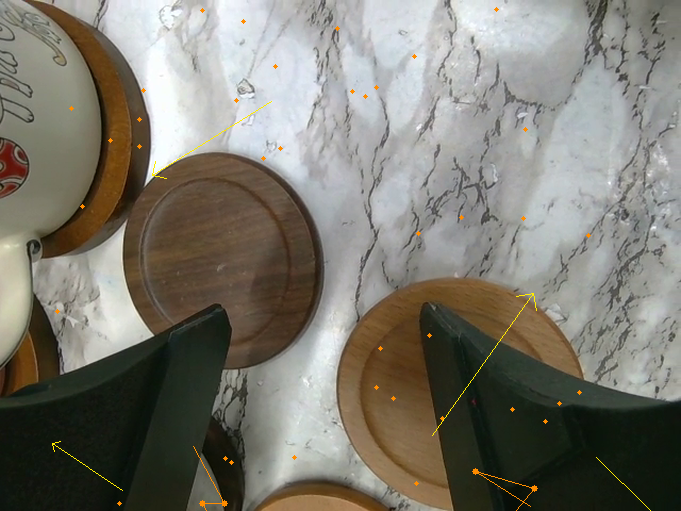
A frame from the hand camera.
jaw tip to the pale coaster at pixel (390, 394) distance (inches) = 1.6
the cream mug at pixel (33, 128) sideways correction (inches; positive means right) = -3.9
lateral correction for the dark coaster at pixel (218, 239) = left
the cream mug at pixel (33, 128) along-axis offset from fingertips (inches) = 1.7
